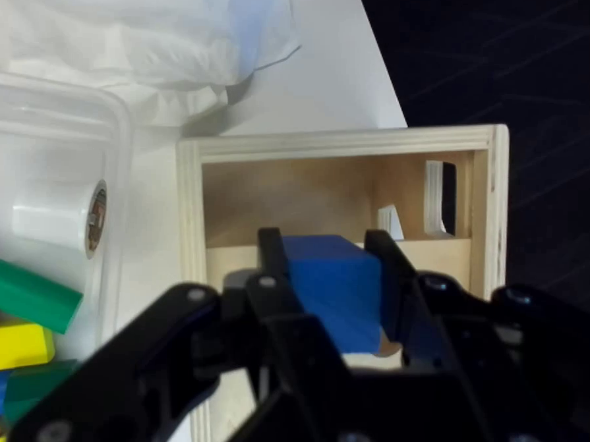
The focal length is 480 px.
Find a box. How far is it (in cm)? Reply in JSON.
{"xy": [307, 184], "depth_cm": 33.9}
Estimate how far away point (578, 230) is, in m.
1.279
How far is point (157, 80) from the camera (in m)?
0.280
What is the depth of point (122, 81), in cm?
27.7
